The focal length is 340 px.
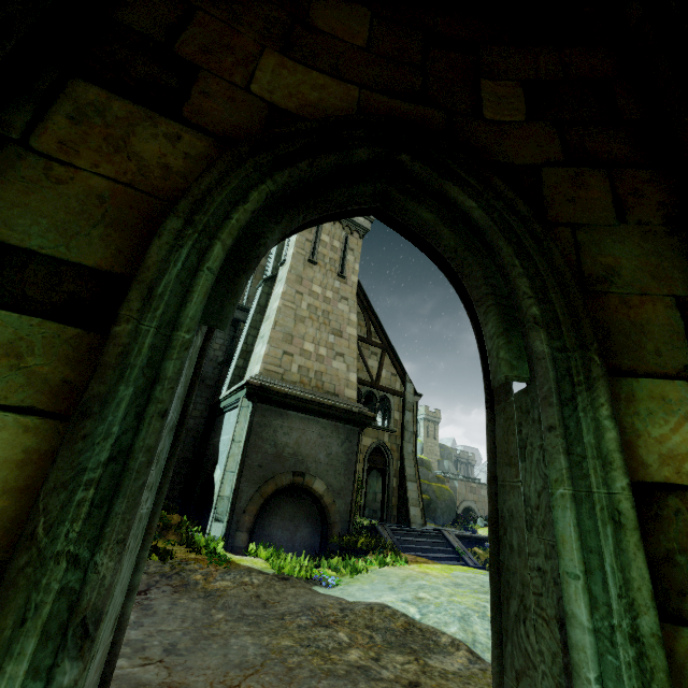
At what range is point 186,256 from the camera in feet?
4.15

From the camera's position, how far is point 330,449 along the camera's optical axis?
41.0ft

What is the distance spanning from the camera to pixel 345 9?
2.26 meters

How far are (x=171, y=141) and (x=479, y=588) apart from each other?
35.0ft

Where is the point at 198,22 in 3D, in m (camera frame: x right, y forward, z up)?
(-0.72, 1.71, 1.60)

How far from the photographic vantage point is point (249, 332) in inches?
575

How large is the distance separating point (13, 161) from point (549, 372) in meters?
2.08

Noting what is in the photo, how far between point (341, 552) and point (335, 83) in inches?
501

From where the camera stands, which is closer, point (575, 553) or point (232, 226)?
point (575, 553)

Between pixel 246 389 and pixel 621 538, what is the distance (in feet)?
36.1

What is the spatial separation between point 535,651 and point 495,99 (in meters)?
2.82

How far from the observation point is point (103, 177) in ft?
4.12

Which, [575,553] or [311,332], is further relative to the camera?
[311,332]

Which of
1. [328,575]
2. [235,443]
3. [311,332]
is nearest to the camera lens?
[328,575]

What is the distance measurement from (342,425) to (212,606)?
740 centimetres

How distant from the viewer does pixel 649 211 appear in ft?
5.59

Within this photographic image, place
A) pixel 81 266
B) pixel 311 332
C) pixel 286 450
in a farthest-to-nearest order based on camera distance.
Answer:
pixel 311 332, pixel 286 450, pixel 81 266

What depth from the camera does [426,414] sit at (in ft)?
193

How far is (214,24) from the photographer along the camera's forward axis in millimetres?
1747

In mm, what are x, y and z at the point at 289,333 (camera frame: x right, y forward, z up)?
(-2151, 13633, 405)

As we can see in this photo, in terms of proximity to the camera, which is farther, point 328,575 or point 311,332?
point 311,332

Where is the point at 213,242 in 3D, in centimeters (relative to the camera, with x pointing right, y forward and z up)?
(-51, 134, 40)

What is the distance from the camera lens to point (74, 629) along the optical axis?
841 mm
